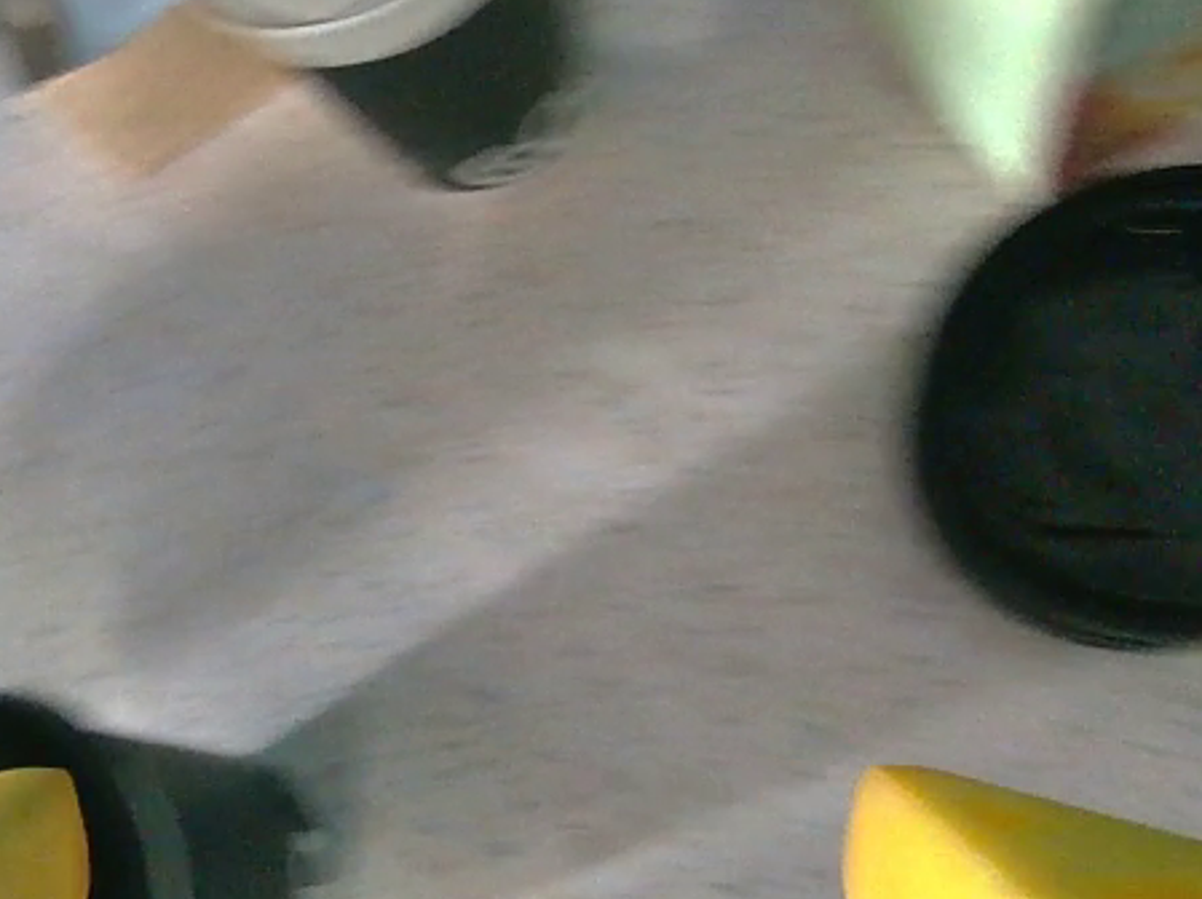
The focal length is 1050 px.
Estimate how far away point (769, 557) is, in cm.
26.5
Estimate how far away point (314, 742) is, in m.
0.30
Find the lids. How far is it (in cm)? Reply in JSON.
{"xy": [1125, 410], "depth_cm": 22.0}
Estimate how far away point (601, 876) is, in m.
0.26
